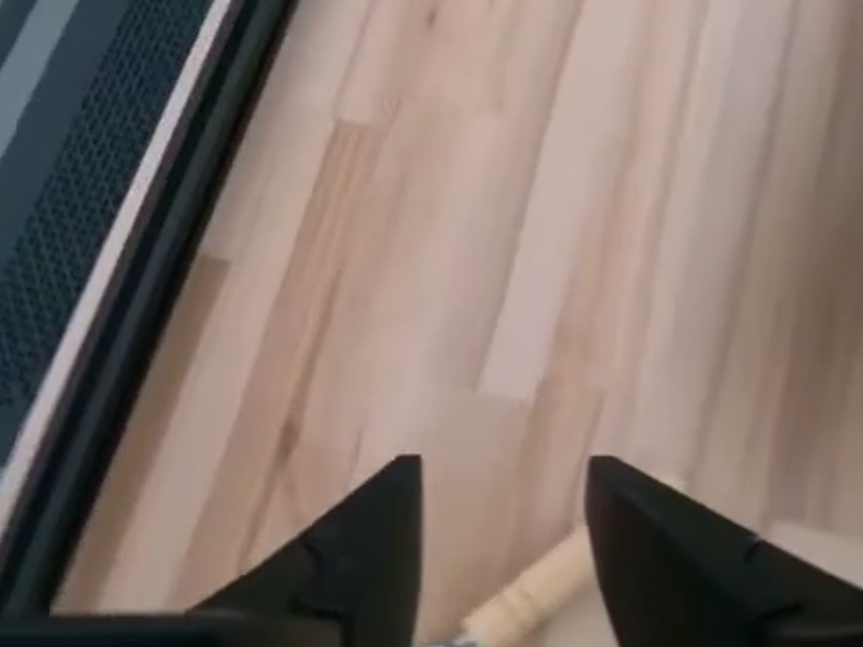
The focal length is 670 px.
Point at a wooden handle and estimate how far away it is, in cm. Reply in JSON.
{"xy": [555, 578], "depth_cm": 24.1}
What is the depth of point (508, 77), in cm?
29.8
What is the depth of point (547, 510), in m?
0.25
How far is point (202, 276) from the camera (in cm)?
28.0
